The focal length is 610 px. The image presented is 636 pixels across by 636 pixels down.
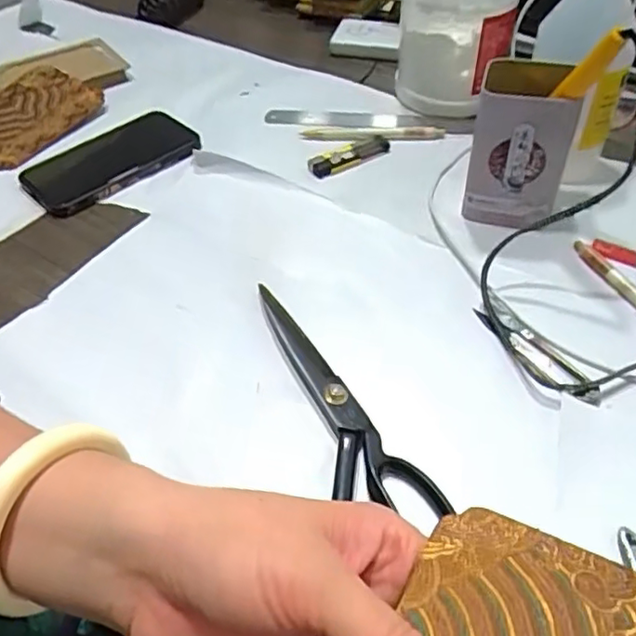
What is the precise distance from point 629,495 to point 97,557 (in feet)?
1.08

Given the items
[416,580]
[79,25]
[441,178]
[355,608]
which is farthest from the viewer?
[79,25]

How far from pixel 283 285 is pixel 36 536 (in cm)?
29.1

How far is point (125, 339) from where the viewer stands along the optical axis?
1.511 ft

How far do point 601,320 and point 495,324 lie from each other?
7.9 centimetres

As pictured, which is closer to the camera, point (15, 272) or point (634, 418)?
point (634, 418)

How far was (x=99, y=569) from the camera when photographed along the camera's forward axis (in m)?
0.22

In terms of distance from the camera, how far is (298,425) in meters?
0.40

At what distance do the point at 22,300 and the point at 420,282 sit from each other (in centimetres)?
31.5

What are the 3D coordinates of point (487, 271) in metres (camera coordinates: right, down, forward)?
(0.130, -0.035, 0.468)

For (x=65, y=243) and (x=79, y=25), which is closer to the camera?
(x=65, y=243)

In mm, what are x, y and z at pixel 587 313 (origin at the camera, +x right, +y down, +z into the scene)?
(202, -3, 459)

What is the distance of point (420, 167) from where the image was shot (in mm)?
592

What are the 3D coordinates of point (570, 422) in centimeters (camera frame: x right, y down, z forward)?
(16.6, 6.9, 40.1)

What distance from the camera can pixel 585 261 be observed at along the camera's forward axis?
1.622 ft

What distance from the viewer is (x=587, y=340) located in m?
0.44

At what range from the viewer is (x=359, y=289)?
0.48 m

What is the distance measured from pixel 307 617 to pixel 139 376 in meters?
0.30

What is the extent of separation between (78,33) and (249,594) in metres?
0.79

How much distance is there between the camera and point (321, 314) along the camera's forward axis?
18.81 inches

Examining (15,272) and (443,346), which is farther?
(15,272)

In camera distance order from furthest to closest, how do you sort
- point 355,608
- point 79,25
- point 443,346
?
1. point 79,25
2. point 443,346
3. point 355,608

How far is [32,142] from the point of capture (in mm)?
612
